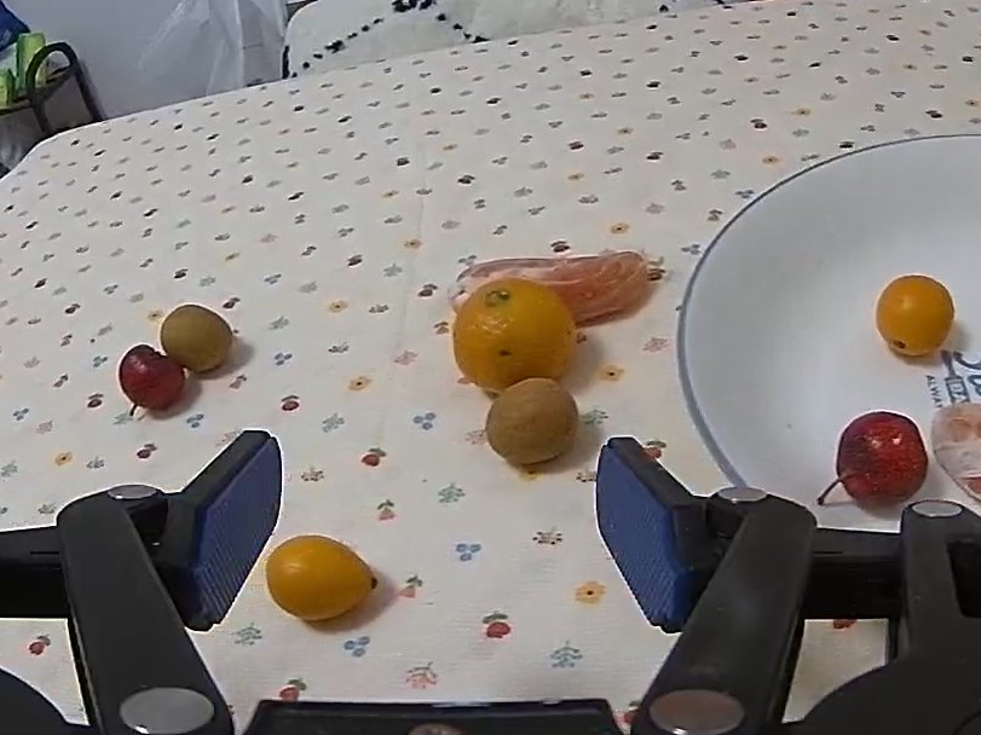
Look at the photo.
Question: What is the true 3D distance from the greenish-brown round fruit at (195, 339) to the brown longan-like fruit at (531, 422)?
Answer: 5.6 inches

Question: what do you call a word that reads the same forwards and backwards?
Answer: It's called a palindrome.

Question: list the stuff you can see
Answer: gripper, small round fruits, citrus segment, plate, patterned tablecloth

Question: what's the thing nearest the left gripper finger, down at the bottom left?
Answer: small yellow-orange oval fruit

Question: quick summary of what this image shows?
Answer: A gripper with blue pads is over a table with a patterned cloth, with small fruits scattered on it and a white plate on the right.

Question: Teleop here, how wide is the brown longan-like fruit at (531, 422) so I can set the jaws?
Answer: 1.1 inches

